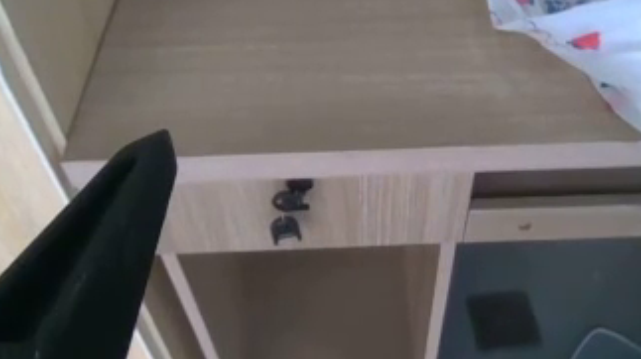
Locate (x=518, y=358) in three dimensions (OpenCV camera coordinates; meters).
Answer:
(0.319, 0.288, 1.041)

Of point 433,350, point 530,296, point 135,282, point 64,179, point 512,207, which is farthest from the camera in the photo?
point 530,296

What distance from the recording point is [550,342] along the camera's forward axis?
3.462 feet

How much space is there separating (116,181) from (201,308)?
1.960ft

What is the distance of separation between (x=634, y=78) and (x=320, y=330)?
63.1 centimetres

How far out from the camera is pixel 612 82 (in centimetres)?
46.9

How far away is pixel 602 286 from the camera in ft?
3.636

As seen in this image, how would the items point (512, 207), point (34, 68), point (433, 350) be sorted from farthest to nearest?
point (433, 350) → point (512, 207) → point (34, 68)

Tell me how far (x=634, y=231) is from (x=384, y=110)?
0.258 metres

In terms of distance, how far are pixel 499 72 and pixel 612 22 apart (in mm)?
99

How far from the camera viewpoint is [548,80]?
0.512 m

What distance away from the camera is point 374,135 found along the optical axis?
48.0 centimetres

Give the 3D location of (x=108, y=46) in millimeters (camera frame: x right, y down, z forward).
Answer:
(-175, -110, 555)

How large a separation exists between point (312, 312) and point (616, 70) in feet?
2.071

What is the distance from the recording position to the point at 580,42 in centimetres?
46.6

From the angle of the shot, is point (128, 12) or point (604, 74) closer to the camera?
point (604, 74)

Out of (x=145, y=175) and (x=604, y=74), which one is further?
(x=604, y=74)

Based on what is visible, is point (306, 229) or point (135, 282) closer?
point (135, 282)

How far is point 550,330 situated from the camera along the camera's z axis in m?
1.067

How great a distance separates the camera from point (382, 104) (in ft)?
1.646

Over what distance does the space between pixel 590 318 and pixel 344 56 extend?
76.7cm

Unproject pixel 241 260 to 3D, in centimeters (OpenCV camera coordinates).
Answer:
(-10.8, 11.3, 91.5)

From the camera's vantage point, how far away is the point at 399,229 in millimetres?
562
